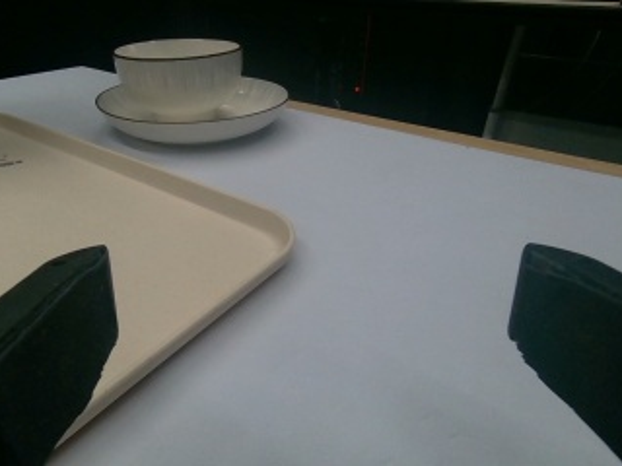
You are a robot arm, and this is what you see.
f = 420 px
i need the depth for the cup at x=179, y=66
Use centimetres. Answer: Close to 32.8cm.
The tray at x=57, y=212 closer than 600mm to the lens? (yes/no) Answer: Yes.
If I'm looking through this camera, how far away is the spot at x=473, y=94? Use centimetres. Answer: 149.8cm.
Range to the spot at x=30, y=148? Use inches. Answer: That's 13.1in.
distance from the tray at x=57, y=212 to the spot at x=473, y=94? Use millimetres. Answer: Close to 1511mm.
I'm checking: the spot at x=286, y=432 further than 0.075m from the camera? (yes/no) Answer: Yes.
